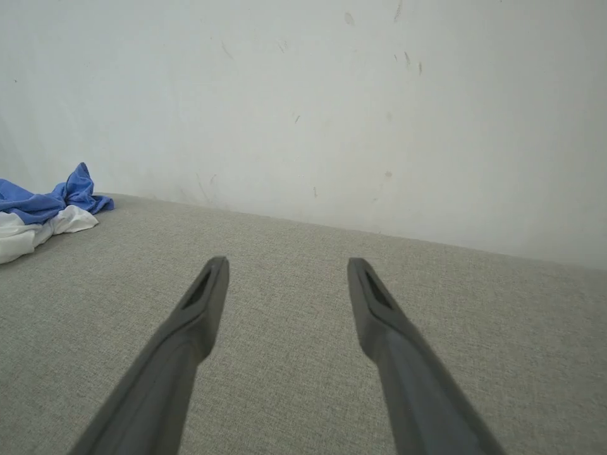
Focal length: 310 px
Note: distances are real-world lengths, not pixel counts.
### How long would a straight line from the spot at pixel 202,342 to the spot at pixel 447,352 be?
~0.227m.

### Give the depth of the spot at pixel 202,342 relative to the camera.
~0.081m.

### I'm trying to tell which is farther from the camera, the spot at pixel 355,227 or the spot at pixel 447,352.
The spot at pixel 355,227.

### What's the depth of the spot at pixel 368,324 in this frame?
~0.085m.

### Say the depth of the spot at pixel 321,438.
~0.194m.

